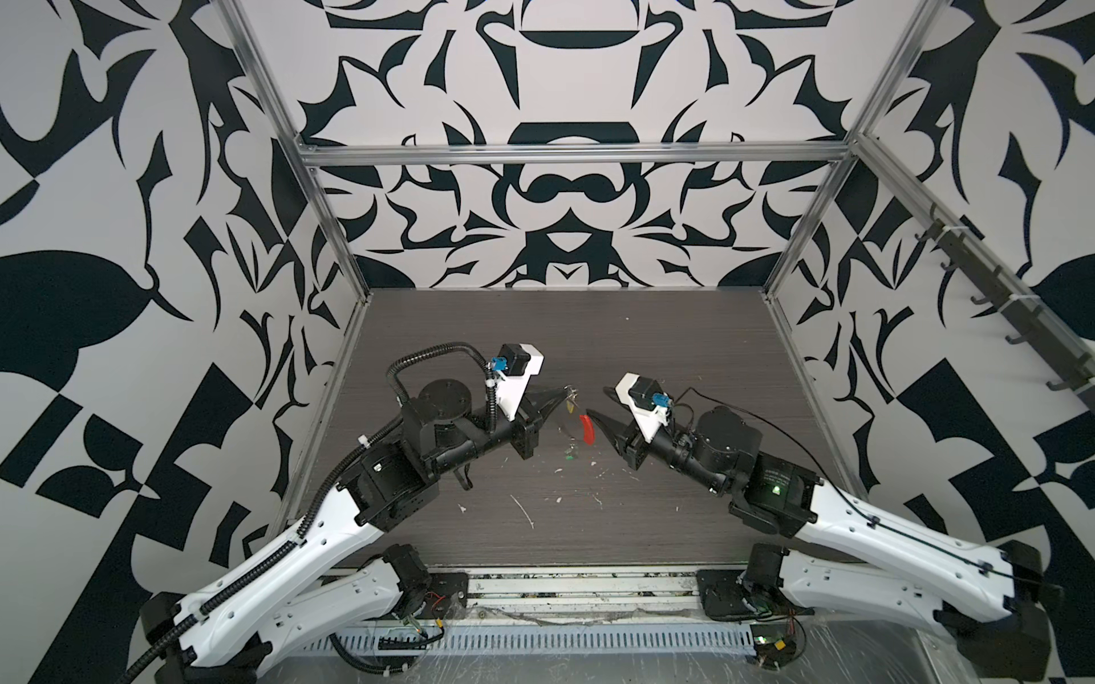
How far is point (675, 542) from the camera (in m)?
0.815
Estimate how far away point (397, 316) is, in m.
1.211
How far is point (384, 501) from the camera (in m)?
0.451
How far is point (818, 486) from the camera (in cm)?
49.8
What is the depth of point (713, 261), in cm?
120.7
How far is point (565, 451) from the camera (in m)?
0.751
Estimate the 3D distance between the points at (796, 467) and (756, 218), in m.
0.780
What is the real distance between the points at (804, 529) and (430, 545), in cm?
64.2
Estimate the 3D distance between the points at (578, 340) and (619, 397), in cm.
58.8
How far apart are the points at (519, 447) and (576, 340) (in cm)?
59.7
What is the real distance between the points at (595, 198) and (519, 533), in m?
0.769
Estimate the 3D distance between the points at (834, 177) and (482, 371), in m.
0.955
